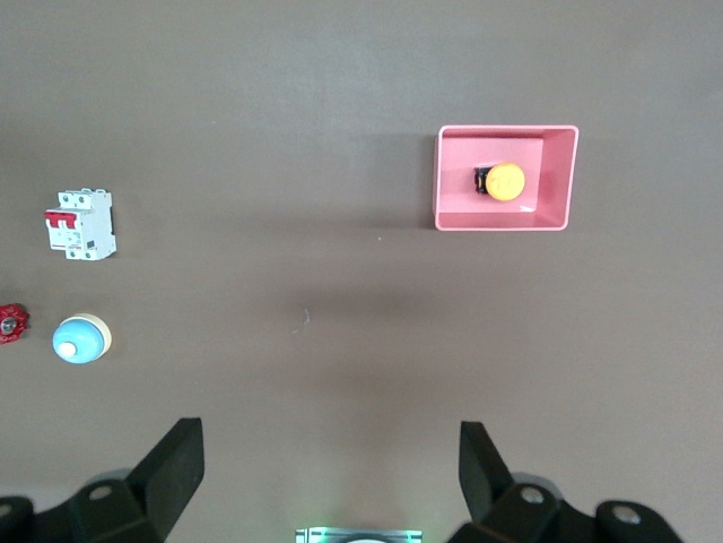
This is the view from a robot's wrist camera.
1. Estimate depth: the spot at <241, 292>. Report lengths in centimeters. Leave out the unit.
56.2
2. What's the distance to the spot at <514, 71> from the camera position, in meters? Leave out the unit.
0.495
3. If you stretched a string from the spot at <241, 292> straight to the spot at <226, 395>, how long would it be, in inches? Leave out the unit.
6.0
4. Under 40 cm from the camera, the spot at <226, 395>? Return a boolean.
False
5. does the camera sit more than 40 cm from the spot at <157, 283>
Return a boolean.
True
